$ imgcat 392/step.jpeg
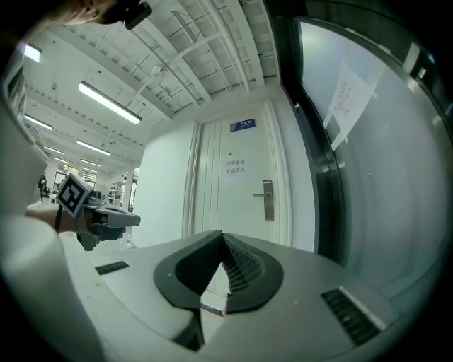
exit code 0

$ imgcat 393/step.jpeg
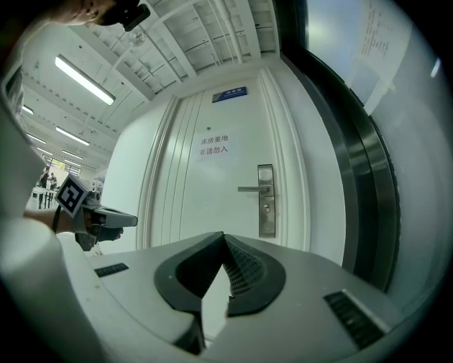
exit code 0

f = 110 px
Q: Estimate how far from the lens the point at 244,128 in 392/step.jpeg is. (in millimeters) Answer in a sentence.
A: Its depth is about 1146 mm.
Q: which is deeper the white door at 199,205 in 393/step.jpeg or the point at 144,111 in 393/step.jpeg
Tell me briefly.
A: The point at 144,111 in 393/step.jpeg, I'd say.
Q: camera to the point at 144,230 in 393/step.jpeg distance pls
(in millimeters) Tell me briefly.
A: 643 mm from the camera.
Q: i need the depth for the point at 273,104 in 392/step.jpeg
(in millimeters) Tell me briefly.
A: 1045 mm from the camera.
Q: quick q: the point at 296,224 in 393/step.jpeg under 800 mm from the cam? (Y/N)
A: Y
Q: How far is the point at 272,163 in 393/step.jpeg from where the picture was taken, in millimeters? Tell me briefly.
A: Maybe 519 mm.
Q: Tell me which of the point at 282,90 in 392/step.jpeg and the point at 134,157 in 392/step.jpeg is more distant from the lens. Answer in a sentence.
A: The point at 134,157 in 392/step.jpeg is the farther one.
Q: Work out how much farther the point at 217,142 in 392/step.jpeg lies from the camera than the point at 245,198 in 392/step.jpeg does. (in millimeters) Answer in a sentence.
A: That's about 294 mm.
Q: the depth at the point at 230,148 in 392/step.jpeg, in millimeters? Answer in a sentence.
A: I'd say 1150 mm.
